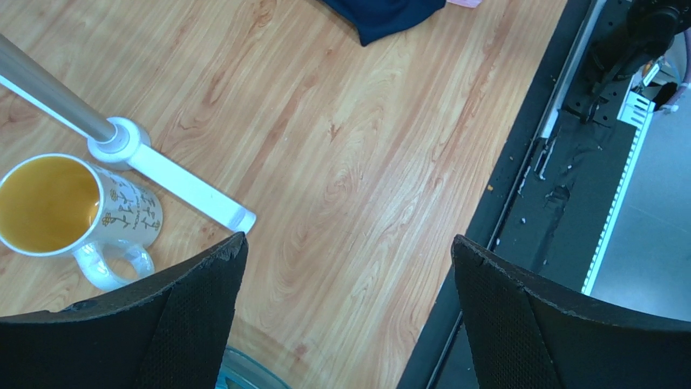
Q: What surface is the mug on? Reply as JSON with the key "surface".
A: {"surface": "wood-grain tabletop"}
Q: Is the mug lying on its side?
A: No, it's upright.
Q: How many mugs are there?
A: There is one mug.
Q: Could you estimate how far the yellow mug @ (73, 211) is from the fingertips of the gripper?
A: Around 0.350 meters to the yellow mug @ (73, 211).
